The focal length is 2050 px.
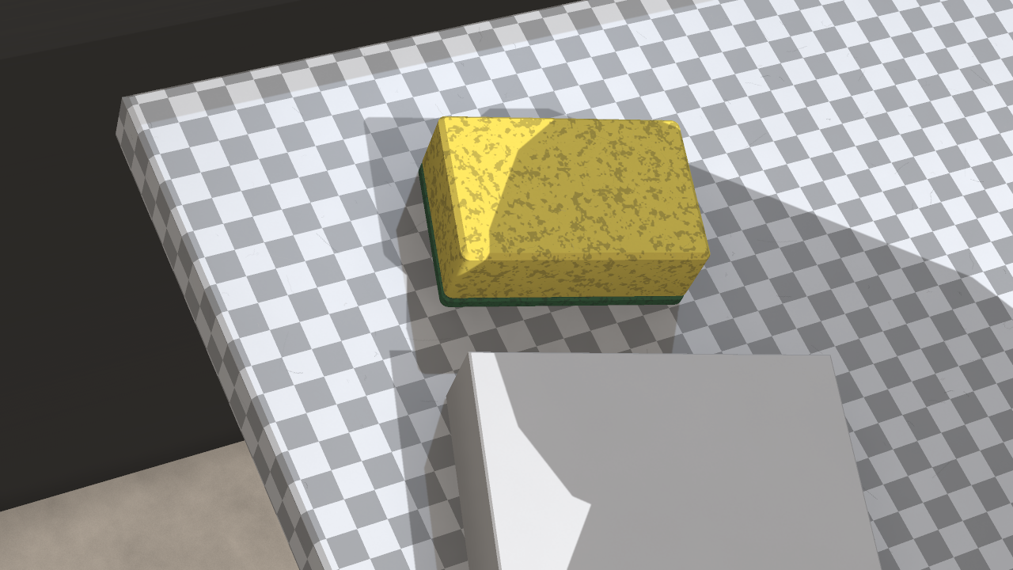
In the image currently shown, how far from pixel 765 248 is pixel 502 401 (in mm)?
167

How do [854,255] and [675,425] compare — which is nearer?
[675,425]

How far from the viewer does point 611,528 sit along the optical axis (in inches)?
28.41

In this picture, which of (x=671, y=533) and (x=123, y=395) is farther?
(x=123, y=395)

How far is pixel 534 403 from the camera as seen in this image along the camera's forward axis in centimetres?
74.0

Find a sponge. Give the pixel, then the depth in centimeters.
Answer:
[560,212], 78.4 centimeters

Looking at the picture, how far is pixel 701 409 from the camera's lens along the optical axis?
0.757 meters

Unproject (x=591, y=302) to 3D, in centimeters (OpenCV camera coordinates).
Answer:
(3.4, 0.7, 80.9)

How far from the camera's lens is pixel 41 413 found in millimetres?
1438

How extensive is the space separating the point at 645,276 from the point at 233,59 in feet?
1.414

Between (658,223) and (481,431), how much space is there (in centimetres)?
12.1

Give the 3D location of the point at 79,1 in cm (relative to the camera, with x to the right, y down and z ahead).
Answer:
(-21.8, -14.4, 104.7)

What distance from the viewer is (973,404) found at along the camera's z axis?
836 mm

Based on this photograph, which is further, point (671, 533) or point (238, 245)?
point (238, 245)

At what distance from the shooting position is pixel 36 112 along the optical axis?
3.663ft

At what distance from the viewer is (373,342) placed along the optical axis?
2.552 feet

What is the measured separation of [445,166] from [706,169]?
0.438 ft

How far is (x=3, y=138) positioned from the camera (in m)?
1.125
